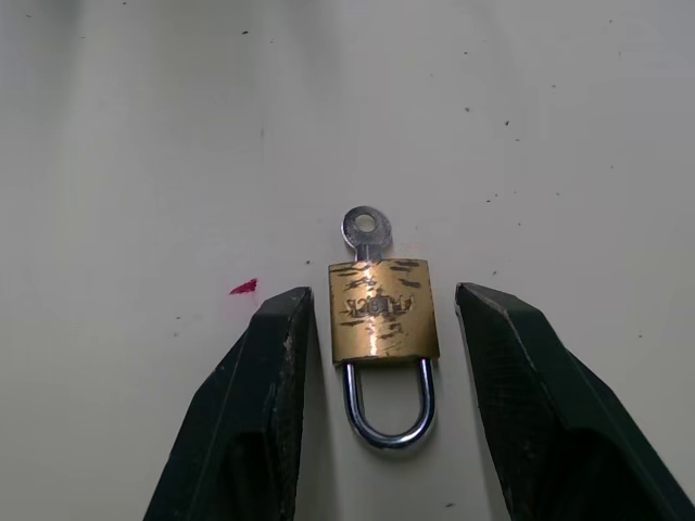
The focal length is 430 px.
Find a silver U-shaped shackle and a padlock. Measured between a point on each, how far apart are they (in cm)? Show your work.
Silver U-shaped shackle: pixel (370, 243), depth: about 10.8 cm
Padlock: pixel (382, 306), depth: about 9.6 cm
Difference in the image plane: about 1.5 cm
Depth difference = 10.8 - 9.6 = 1.2 cm
Distance = sqrt(difference in the image plane^2 + depth difference^2) = sqrt(1.5^2 + 1.2^2) = 1.9 cm
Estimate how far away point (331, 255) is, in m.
0.111
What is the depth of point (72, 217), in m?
0.110
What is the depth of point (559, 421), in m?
0.061
